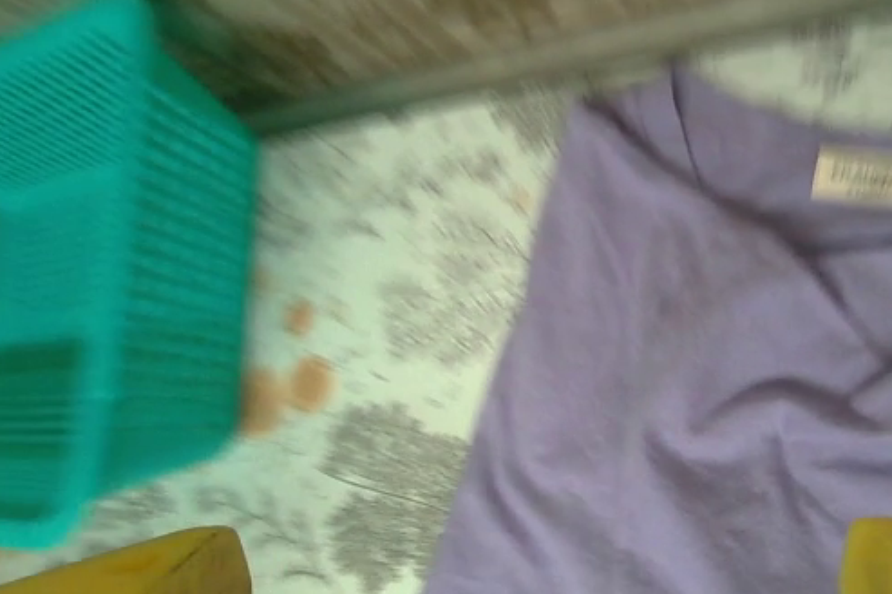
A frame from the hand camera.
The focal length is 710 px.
**Question:** Give the sideways direction in the photo in which the teal basket at (x=122, y=276) must be moved to align with the gripper.
**Answer:** Right.

**Question:** left or right: which way does the cloth at (x=749, y=366) go to reach the teal basket at (x=122, y=276)?
**Answer:** Left.

**Question:** Relative to the photo, should the cloth at (x=749, y=366) be pushed down or up so it arrives at the teal basket at (x=122, y=276)?
**Answer:** Up.

